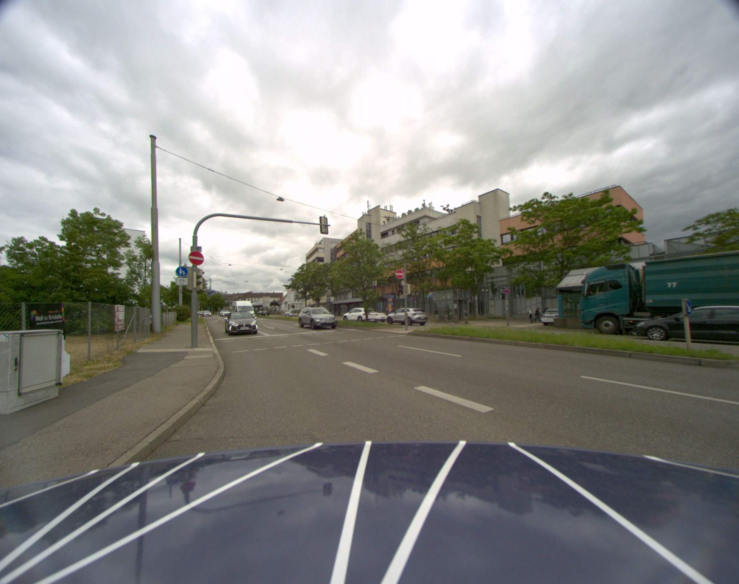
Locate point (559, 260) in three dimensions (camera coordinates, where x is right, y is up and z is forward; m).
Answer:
(21.14, 3.44, 30.98)

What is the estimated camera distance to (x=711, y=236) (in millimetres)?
21454

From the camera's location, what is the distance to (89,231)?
15.6 m

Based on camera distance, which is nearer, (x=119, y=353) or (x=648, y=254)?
(x=119, y=353)

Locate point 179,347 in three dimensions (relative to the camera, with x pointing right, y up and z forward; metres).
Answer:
(-8.04, -2.38, 11.77)

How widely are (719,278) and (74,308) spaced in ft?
96.4

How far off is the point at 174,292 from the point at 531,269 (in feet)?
161

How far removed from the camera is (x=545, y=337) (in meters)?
10.6

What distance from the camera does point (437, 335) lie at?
43.8 feet

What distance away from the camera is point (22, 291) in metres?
12.4

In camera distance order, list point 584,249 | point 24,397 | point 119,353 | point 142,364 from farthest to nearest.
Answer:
1. point 584,249
2. point 119,353
3. point 142,364
4. point 24,397

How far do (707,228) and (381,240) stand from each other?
51533 mm

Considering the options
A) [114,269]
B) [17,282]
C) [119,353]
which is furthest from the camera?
[114,269]

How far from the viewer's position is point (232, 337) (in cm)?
1659

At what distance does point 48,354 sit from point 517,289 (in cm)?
4238

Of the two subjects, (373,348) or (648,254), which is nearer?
(373,348)

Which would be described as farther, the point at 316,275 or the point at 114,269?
the point at 316,275

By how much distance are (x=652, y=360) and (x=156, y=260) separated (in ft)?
70.6

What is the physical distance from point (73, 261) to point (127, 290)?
7.81 feet

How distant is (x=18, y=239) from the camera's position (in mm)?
13457

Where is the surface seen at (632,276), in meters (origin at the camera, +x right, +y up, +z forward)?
(13.87, 0.79, 14.68)

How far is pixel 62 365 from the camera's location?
182 inches

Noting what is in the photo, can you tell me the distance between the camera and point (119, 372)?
690 cm
